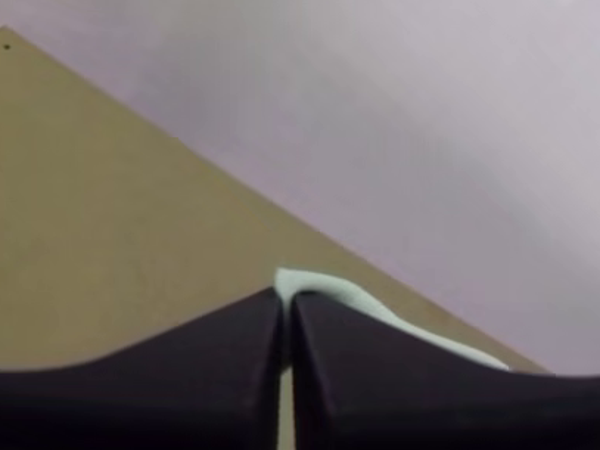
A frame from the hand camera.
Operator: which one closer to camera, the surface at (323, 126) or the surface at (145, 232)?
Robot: the surface at (145, 232)
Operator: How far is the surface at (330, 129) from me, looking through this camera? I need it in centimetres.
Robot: 61.3 centimeters
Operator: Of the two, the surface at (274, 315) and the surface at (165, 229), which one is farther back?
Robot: the surface at (165, 229)
